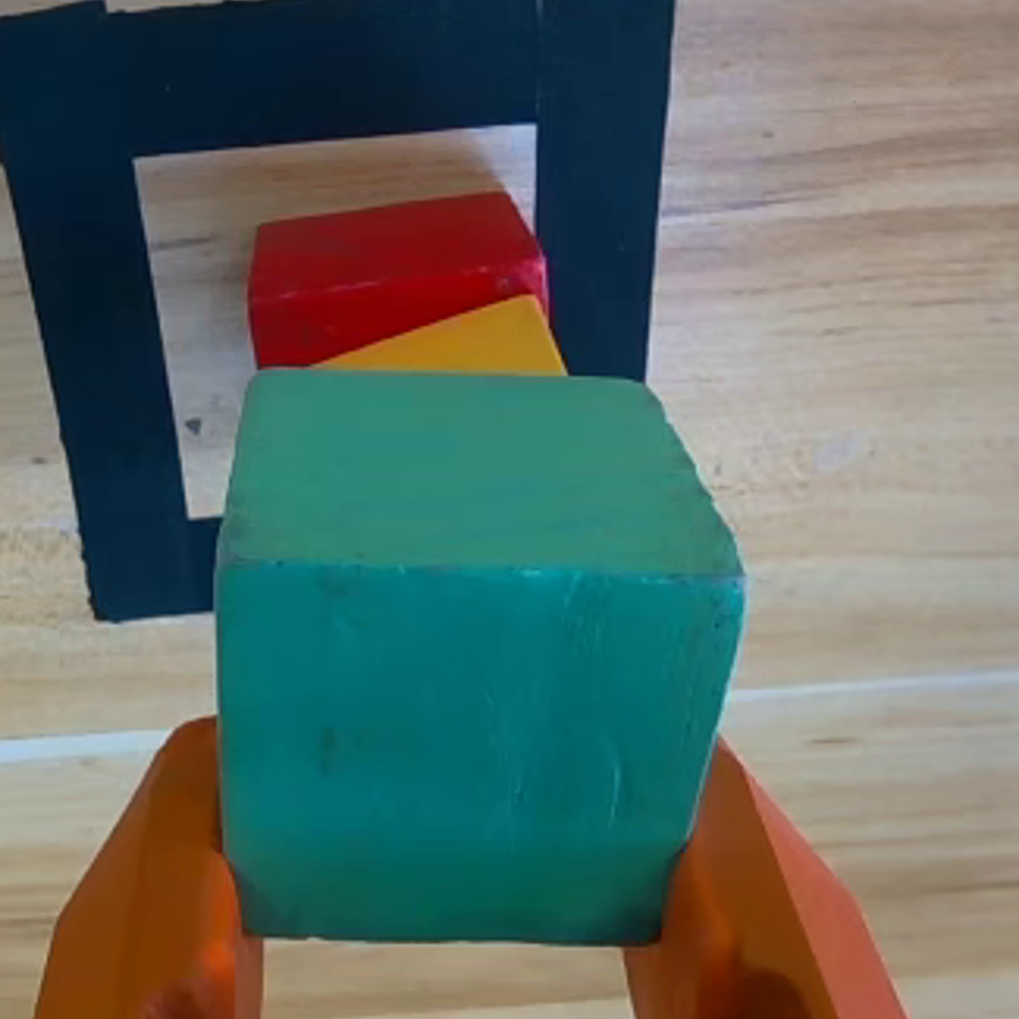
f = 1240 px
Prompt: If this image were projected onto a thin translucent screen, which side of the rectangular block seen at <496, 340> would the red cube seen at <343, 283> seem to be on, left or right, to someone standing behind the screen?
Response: right

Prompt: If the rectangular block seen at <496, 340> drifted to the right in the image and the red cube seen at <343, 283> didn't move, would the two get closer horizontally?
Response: no

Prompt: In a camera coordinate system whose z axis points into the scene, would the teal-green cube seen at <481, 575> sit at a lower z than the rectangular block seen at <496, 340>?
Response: yes

